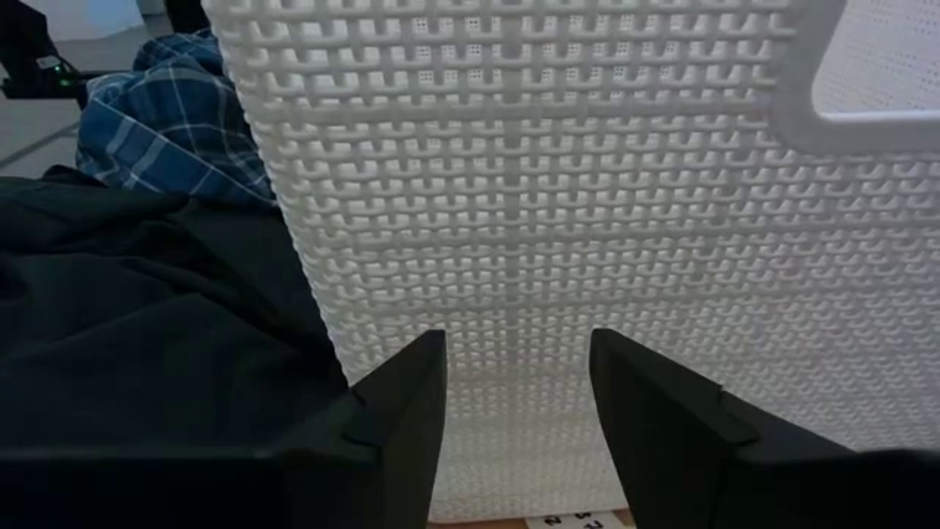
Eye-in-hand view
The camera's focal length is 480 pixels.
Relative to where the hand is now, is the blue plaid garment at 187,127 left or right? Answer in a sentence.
The blue plaid garment at 187,127 lies to the gripper's left.
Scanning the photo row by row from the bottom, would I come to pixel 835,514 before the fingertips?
Yes.
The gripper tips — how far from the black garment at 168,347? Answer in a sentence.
The gap from the gripper tips to the black garment at 168,347 is around 0.142 m.
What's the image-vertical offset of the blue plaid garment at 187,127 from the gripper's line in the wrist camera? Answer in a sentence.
In the wrist camera image, the vertical offset of the blue plaid garment at 187,127 from the gripper's pointing line is 0.035 m up.
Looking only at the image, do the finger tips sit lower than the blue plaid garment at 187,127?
Yes.
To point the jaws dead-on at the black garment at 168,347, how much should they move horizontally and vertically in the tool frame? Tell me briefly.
Move the gripper 0.124 m left and 0.035 m down.
